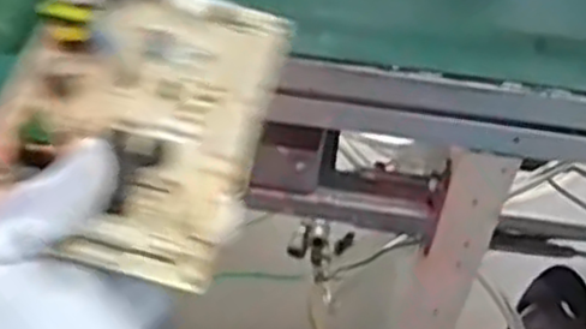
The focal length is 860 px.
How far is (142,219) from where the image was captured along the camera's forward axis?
1.137ft

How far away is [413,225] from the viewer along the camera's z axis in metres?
0.630

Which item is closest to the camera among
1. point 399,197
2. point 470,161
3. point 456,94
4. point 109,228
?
point 109,228

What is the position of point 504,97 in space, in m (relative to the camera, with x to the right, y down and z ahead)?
(0.124, -0.039, 0.500)

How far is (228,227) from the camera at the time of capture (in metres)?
0.354

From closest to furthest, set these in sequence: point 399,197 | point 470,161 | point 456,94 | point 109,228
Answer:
point 109,228 → point 456,94 → point 470,161 → point 399,197

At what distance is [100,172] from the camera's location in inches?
12.79

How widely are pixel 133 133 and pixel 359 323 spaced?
89.1cm

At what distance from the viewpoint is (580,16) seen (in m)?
0.542

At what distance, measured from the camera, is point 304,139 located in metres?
0.571

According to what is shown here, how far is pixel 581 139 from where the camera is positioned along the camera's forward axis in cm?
52.0

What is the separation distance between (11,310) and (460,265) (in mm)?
409

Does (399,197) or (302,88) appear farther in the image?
(399,197)

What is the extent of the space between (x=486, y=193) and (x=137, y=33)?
0.290m

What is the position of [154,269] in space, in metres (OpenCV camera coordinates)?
(-0.053, 0.040, 0.337)

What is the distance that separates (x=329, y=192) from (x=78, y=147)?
318mm

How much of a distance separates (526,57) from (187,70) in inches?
8.93

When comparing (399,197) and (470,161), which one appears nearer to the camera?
(470,161)

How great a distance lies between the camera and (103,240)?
1.107ft

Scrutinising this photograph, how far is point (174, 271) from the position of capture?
338 mm

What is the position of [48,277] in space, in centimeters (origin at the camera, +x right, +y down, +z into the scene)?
(-8.9, 4.1, 32.1)

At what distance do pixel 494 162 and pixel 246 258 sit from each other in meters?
0.509

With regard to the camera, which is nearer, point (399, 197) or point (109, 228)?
point (109, 228)
